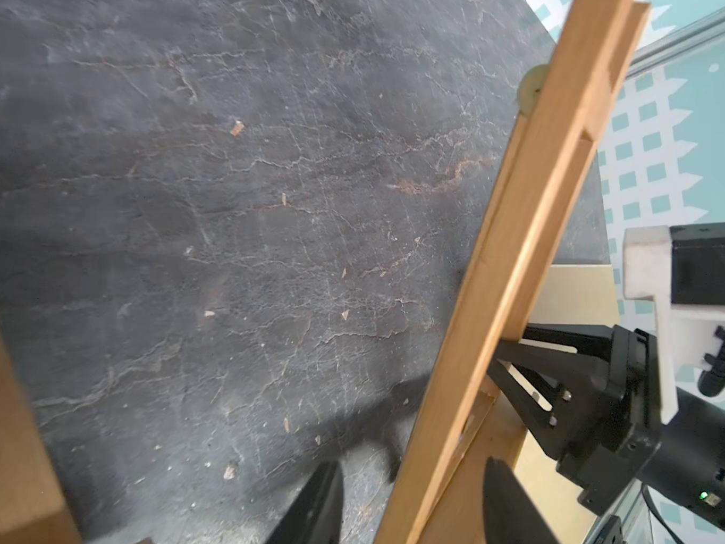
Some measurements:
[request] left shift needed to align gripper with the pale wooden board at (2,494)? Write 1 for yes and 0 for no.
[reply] 1
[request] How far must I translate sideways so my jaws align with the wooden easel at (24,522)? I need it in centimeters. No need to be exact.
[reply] left by 11 centimeters
